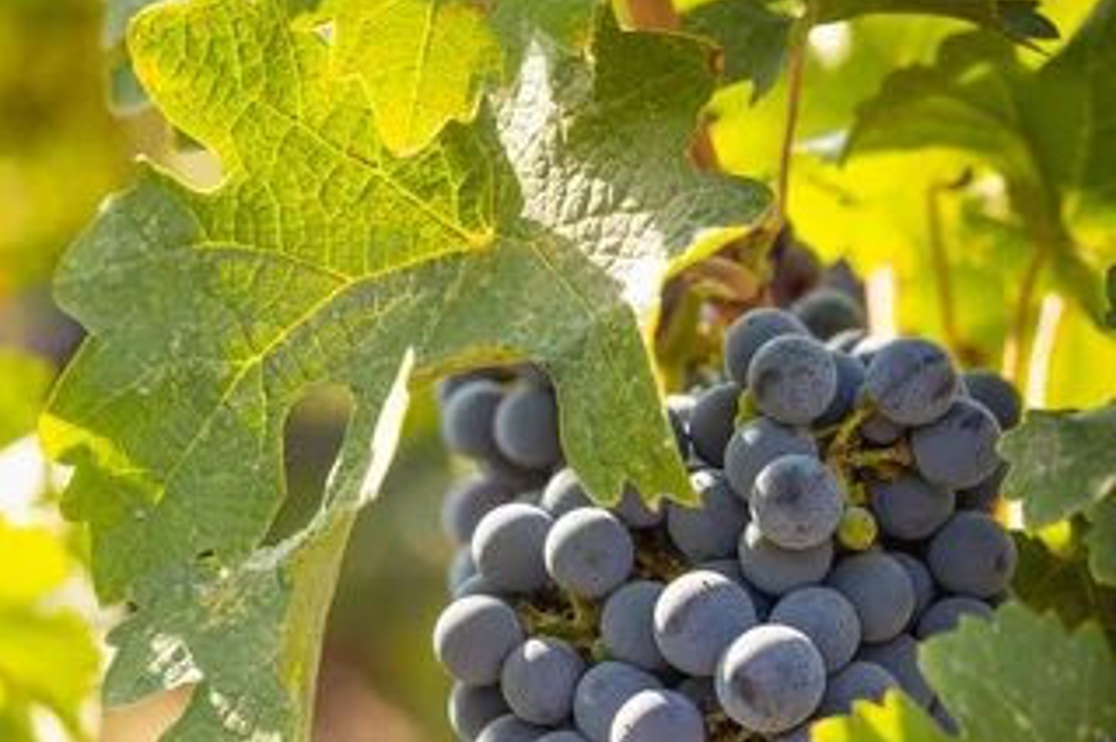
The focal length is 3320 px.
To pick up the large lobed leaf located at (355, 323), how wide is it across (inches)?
approx. 5 inches

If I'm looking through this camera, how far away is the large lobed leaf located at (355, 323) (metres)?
approx. 0.49 metres

